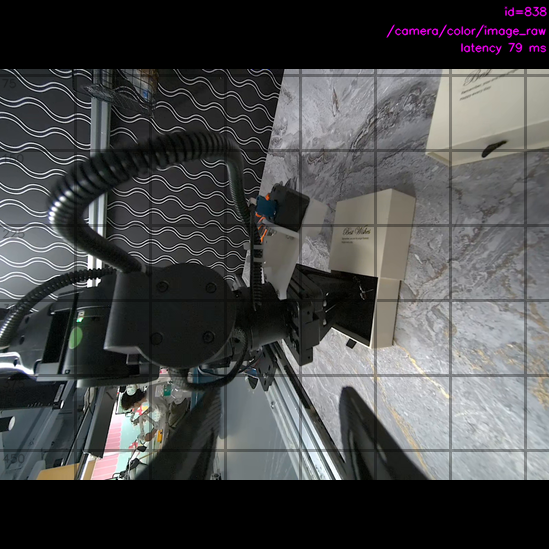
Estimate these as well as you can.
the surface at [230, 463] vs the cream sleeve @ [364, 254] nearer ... The cream sleeve @ [364, 254].
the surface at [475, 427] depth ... 6.6 inches.
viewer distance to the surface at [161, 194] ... 25.1 inches.
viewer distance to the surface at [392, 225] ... 8.5 inches.
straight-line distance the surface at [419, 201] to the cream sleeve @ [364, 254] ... 2.8 inches.
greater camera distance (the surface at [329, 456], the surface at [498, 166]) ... The surface at [329, 456].
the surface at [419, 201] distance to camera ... 8.7 inches.
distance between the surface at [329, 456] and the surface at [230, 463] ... 18.9 inches.
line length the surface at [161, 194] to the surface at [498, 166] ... 26.9 inches.
